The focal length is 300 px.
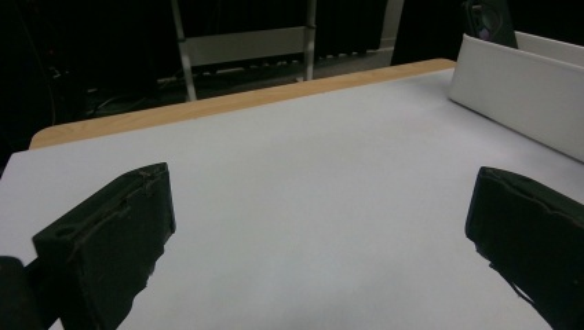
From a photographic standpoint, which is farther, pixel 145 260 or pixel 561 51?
pixel 561 51

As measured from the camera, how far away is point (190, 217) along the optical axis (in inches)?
10.18

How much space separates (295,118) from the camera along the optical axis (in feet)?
1.32

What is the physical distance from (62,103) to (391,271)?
1.46m

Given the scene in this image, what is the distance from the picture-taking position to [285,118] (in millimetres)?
402

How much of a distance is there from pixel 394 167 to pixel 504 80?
0.660ft

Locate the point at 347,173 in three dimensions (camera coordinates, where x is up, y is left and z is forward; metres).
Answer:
(-0.009, -0.058, 0.313)

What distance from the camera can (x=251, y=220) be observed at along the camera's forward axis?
0.849 feet

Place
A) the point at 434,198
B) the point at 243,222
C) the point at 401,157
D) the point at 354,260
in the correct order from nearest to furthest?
the point at 354,260 < the point at 243,222 < the point at 434,198 < the point at 401,157

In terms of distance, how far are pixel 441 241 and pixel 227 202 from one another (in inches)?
7.35

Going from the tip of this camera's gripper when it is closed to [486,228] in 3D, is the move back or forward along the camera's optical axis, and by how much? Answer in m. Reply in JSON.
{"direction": "back", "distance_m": 0.033}

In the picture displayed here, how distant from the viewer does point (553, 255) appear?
2.50 inches

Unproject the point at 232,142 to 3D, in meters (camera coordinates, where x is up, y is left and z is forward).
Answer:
(0.028, 0.071, 0.354)

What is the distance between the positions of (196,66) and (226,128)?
1.85 metres

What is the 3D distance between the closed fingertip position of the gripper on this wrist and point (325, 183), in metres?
0.19

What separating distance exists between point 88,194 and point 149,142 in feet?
0.30

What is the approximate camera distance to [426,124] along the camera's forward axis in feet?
1.31

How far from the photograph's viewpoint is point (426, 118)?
41.1 centimetres

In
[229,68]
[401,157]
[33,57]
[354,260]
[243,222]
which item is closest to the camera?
[354,260]

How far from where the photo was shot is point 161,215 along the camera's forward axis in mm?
83

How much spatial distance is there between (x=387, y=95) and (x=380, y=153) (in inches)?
6.63

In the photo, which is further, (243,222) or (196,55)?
(196,55)

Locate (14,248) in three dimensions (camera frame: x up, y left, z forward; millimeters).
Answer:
(-64, 214, 229)

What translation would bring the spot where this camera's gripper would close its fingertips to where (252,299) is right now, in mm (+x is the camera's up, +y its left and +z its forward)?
(-84, 36, 90)

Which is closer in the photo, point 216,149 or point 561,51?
point 216,149

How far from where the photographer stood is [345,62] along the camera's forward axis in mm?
2450

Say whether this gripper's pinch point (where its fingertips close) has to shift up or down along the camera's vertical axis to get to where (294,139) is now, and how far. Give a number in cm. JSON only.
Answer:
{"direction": "up", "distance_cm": 3.9}
